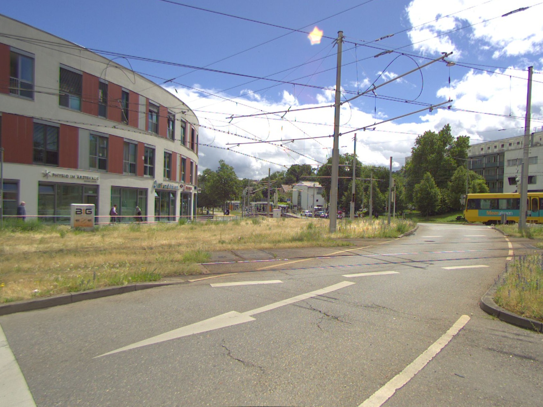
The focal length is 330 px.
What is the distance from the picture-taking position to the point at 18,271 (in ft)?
25.0

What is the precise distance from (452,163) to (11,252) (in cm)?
7998

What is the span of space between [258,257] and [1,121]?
20166 millimetres

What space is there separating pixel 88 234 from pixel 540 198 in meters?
41.5

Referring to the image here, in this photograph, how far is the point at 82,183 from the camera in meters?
24.5

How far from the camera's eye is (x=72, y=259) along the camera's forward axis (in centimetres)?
864

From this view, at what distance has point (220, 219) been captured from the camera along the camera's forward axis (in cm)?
2712

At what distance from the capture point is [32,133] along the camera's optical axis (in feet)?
71.1

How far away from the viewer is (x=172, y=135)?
34957mm

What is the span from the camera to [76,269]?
7.51 metres

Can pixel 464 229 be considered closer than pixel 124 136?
Yes

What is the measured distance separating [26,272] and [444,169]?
79489 mm

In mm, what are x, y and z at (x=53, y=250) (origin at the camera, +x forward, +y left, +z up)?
(10732, 7097, -1475)

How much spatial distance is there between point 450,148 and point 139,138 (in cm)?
7054

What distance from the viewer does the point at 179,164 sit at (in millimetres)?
36526

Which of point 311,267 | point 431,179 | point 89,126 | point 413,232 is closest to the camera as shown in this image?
point 311,267

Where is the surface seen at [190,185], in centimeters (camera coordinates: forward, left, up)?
(4171, 1012, 220)

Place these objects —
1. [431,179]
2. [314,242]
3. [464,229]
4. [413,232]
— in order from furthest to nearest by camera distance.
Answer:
[431,179] → [464,229] → [413,232] → [314,242]

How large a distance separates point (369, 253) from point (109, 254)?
7956 millimetres

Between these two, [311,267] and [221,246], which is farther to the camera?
[221,246]

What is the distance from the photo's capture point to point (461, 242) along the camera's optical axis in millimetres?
14325

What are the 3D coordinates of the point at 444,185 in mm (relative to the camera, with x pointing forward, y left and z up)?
(72847, -37208, 3745)
